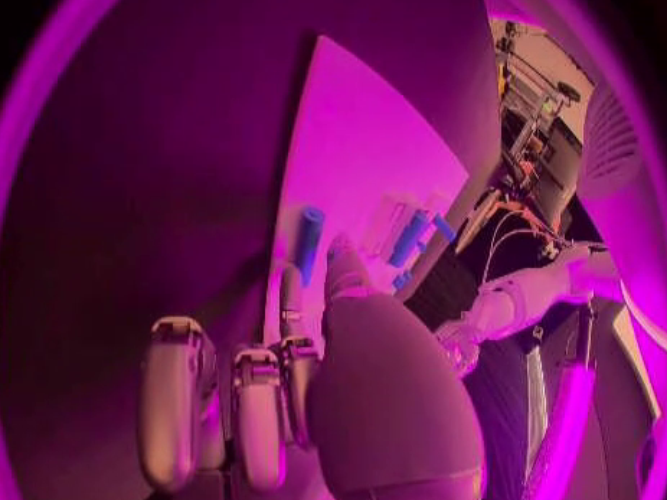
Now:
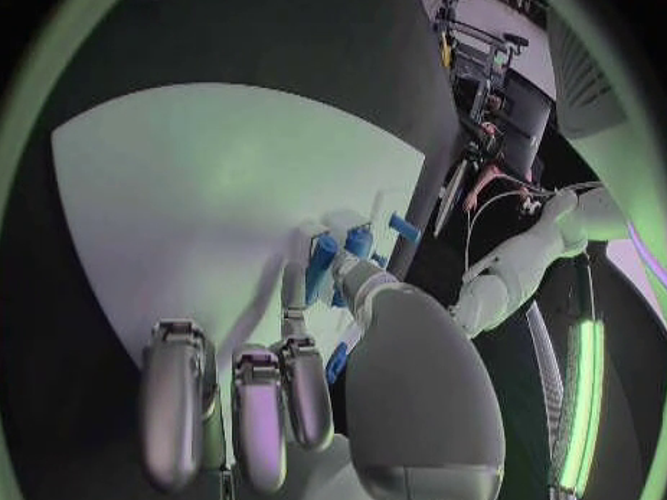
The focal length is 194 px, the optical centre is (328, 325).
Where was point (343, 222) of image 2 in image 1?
[413, 203]
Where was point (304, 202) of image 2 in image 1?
[397, 178]
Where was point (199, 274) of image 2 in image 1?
[337, 191]
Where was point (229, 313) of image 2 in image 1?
[336, 231]
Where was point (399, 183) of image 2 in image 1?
[446, 191]
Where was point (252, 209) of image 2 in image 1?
[375, 168]
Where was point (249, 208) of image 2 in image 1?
[375, 166]
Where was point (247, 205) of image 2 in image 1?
[374, 163]
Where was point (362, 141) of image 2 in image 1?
[435, 152]
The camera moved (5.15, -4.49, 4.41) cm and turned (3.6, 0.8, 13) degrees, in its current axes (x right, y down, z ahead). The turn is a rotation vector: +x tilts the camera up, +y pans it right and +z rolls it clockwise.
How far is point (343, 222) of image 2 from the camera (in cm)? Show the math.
Match in image 1: (413, 203)
Lens distortion: too large to triangulate
Estimated depth ≈ 14.1 cm
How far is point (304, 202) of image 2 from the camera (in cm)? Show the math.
Match in image 1: (397, 178)
Lens distortion: too large to triangulate
Estimated depth ≈ 11.5 cm
